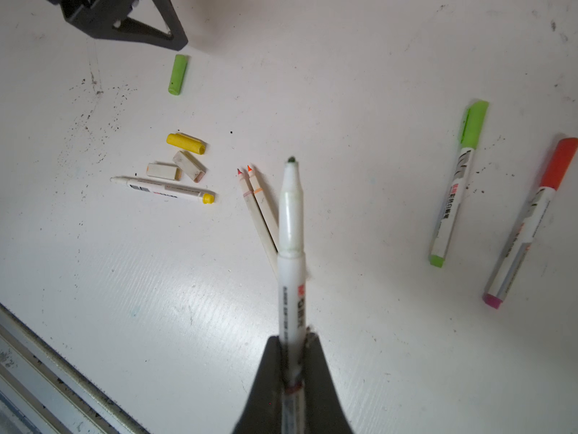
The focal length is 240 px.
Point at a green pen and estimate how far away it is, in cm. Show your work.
Pixel: (474, 118)
Edge pixels: (433, 265), (479, 101)
Apparent size = √((479 − 433)² + (265 − 101)²) = 170 px
Physical size ≈ 14.1 cm
Depth = focal length × physical size ÷ apparent size = 240 × 14.1 ÷ 170 = 19.9 cm
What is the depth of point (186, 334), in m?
0.241
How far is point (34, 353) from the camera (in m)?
0.265
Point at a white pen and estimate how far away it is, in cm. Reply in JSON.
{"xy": [168, 190], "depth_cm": 25.9}
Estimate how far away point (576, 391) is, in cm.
18.1
